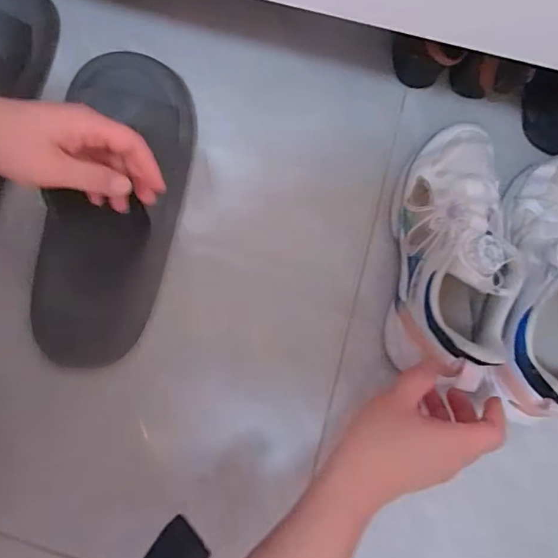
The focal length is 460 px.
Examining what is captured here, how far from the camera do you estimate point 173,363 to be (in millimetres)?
453

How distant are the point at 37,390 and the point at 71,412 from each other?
0.127ft

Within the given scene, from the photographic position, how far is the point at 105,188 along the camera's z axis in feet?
1.04

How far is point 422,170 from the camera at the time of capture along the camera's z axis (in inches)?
16.92

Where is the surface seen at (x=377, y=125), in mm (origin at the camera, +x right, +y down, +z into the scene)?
(103, -162, 477)

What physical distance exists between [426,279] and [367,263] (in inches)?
3.20

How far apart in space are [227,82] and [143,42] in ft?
0.35

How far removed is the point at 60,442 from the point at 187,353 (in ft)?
0.45

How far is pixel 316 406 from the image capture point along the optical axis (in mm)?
442

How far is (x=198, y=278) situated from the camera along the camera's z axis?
1.503ft

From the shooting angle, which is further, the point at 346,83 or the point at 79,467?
the point at 346,83

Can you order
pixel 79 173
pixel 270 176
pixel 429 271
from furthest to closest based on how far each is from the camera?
pixel 270 176, pixel 429 271, pixel 79 173

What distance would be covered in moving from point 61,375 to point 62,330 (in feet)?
0.15

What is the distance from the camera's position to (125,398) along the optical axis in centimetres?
43.8

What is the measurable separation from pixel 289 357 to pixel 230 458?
0.345ft

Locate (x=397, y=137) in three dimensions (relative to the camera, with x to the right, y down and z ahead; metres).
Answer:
(0.123, -0.148, 0.473)

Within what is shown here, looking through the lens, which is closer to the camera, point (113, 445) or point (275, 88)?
point (113, 445)

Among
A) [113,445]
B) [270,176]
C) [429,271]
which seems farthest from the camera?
[270,176]

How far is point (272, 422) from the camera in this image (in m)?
0.44

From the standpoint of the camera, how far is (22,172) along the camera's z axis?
0.29 meters

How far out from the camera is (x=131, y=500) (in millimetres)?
407

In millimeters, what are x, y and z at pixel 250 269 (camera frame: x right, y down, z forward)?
(-29, -11, 467)
